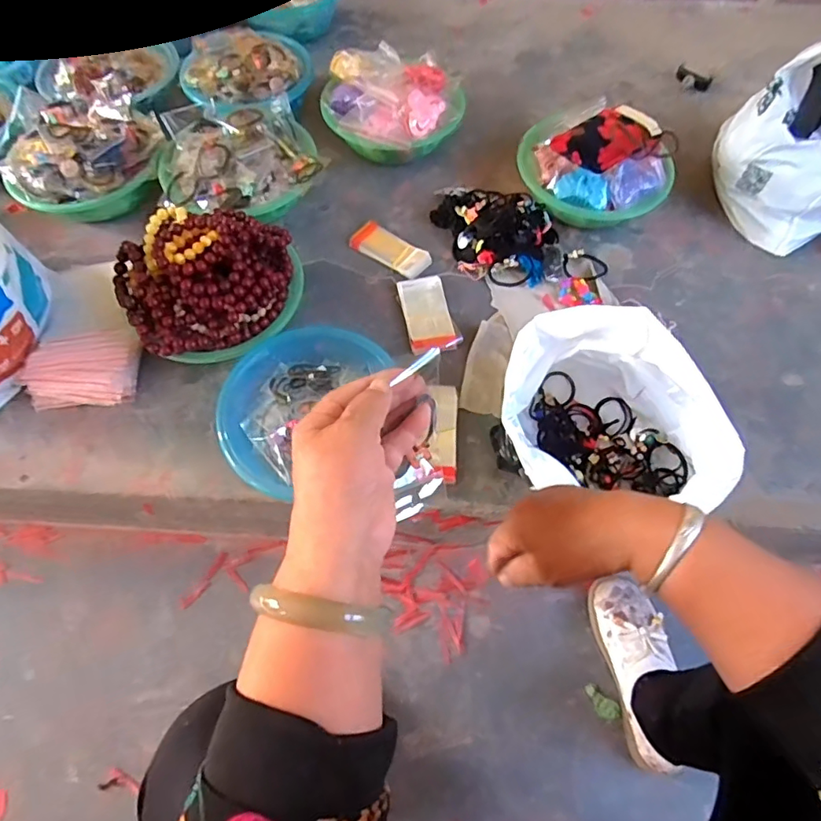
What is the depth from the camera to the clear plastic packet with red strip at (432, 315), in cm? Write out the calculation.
Edges: (417, 278), (440, 346)
Physical span across the view ≈ 10.5 cm
Apparent span = √((440 − 417)² + (346 − 278)²) = 72 px
Focal length ≈ 530 px
Distance from the camera = focal length × physical span ÷ apparent span = 530 × 10.5 ÷ 72 = 77.3 cm
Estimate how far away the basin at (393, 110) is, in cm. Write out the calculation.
Edges: (320, 104), (466, 104)
Physical span across the view ≈ 25.5 cm
Apparent span = 466 − 320 = 146 px
Distance from the camera = focal length × physical span ÷ apparent span = 530 × 25.5 ÷ 146 = 92.6 cm
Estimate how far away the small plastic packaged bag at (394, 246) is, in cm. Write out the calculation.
Edges: (356, 231), (425, 270)
Physical span across the view ≈ 12.5 cm
Apparent span = √((425 − 356)² + (270 − 231)²) = 79 px
Distance from the camera = focal length × physical span ÷ apparent span = 530 × 12.5 ÷ 79 = 83.9 cm
